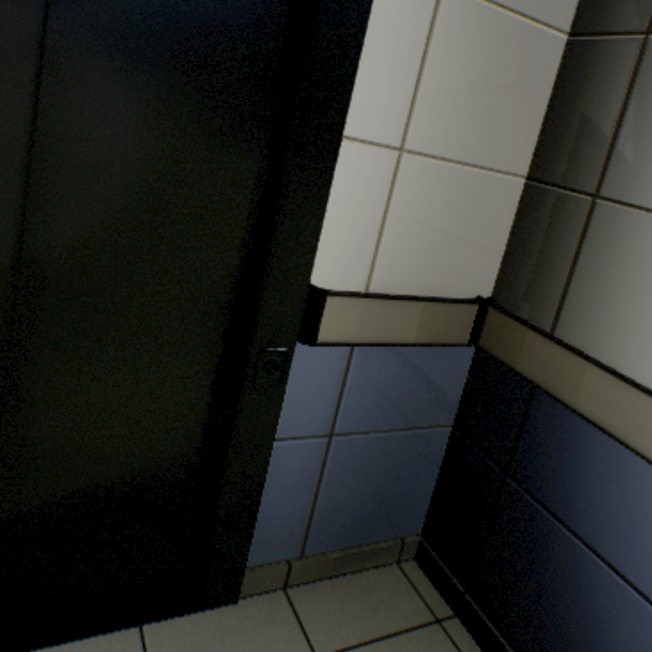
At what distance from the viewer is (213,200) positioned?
5.38 ft

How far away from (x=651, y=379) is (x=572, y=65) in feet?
3.42

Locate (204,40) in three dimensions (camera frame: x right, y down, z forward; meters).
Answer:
(-0.32, -0.76, 1.44)

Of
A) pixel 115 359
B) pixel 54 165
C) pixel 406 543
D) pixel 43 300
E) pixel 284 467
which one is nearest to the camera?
pixel 54 165

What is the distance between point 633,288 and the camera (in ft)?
5.35

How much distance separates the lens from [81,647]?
1.87m

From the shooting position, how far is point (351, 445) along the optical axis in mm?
2120

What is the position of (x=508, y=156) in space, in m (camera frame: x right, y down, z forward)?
(0.63, -0.59, 1.90)

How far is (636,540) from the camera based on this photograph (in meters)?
1.65

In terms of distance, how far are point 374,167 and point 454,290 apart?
588 millimetres

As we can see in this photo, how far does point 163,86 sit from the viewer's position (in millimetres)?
1453

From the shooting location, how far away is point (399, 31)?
5.06 feet

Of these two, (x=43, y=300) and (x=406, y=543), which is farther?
(x=406, y=543)

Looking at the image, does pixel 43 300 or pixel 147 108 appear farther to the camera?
pixel 43 300

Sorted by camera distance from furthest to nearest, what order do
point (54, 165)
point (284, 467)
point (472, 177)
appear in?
point (284, 467)
point (472, 177)
point (54, 165)

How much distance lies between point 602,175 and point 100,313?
156 cm

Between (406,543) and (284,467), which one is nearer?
(284,467)

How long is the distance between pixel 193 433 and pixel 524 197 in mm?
1392

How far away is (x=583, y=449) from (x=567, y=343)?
0.32m

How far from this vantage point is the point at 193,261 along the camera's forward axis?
1.69 metres

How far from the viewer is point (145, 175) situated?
5.03 ft

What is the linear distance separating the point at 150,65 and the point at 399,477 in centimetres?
170

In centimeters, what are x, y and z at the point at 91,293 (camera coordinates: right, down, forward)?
(-64, -10, 161)
